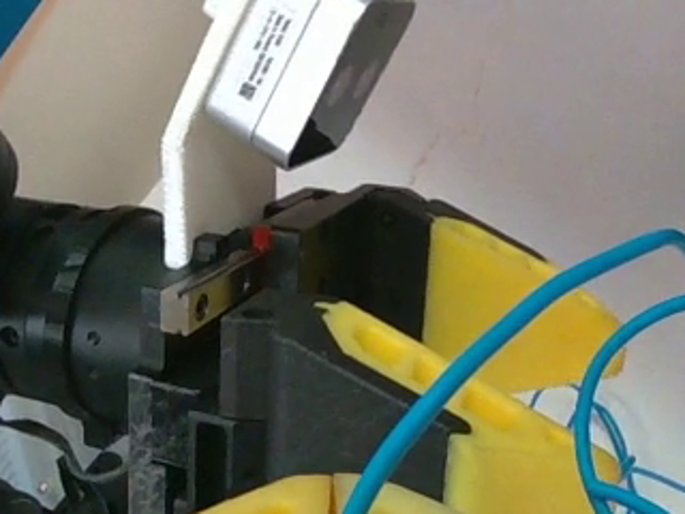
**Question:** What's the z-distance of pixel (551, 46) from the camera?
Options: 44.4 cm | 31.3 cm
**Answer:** 44.4 cm

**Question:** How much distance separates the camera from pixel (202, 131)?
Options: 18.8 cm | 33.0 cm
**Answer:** 18.8 cm

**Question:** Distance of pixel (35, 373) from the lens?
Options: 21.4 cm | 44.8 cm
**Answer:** 21.4 cm

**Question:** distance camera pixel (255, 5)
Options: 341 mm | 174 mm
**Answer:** 174 mm

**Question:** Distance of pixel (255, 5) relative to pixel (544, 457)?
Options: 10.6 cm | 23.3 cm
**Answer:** 10.6 cm

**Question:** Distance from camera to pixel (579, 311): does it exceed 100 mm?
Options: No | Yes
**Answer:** Yes

